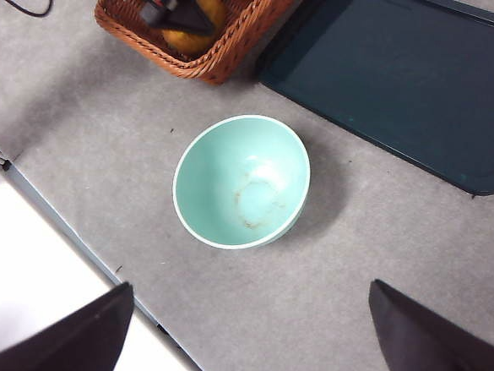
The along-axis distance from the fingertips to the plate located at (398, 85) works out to 10.6 in.
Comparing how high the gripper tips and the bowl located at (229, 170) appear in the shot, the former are lower.
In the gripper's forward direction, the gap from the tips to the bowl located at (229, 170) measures 9.7 in.
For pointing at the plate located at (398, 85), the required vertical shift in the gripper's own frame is up.
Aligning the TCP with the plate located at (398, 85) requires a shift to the right.
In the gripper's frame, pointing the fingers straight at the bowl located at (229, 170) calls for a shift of 0.9 in to the left and 1.3 in down.
